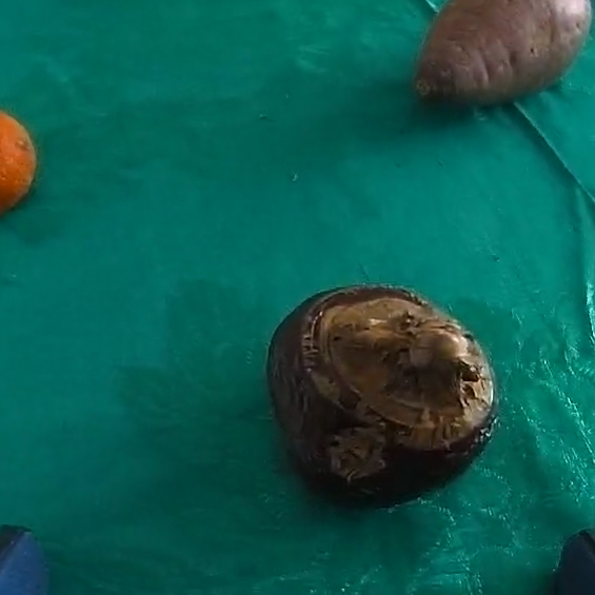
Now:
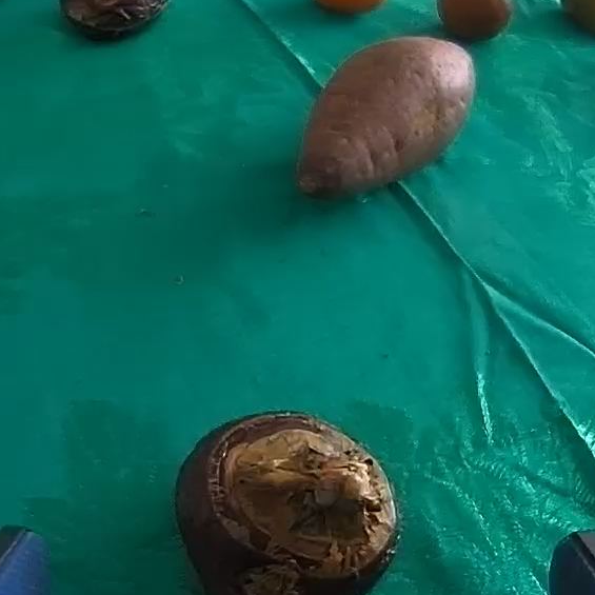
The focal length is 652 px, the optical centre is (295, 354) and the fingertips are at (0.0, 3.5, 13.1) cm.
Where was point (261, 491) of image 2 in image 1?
[355, 349]
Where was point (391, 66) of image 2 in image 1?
out of view
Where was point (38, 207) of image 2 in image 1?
[160, 110]
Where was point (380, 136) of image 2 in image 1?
[495, 48]
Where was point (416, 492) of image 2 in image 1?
[517, 389]
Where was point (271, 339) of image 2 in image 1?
[382, 234]
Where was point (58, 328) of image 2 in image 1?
[172, 213]
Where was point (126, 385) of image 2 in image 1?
[235, 268]
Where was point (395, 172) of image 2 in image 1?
[510, 88]
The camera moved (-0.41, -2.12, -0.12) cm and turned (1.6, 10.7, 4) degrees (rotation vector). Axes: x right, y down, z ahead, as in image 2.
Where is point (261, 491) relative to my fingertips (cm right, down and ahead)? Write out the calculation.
In image 1: (355, 349)
Lens distortion: small
With the camera's turn undone = (355, 349) rotated by (-1.6, -10.7, -4) degrees = (233, 367)
Disparity in y = 367 − 491 = -124 px
Pixels from centre = 367 − 354 = 13 px
Depth = (focal length × move down − pixels from centre × move ahead) ÷ disparity = (652 × (-2.12) − 13 × (-0.12)) ÷ (-124) = (-1382.24 − (-1.56)) ÷ (-124) = -1380.68 ÷ (-124) = 11.1 cm
Right of the camera = (x − centre x) × depth ÷ focal length = (261 − 295) × 11.1 ÷ 652 = -0.6 cm
Down from the camera = (y − centre y) × depth ÷ focal length = (491 − 354) × 11.1 ÷ 652 = 2.3 cm
From the fingertips = (right, down, depth) − fingertips = (-0.6, 2.3, 11.1) − (0.0, 3.5, 13.1) = (-0.6, -1.2, -2.0) cm
Is that point where the fingertips would close? maybe
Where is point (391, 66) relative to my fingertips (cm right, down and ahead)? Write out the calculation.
In image 1: out of view, so can't triangulate
Depth ≈ 16.7 cm
Right of the camera ≈ 2.7 cm
Down from the camera ≈ -8.0 cm
From the fingertips = (right, down, depth) − fingertips = (2.7, -8.0, 16.7) − (0.0, 3.5, 13.1) = (2.7, -11.5, 3.6) cm
Is that point where the fingertips would close? no
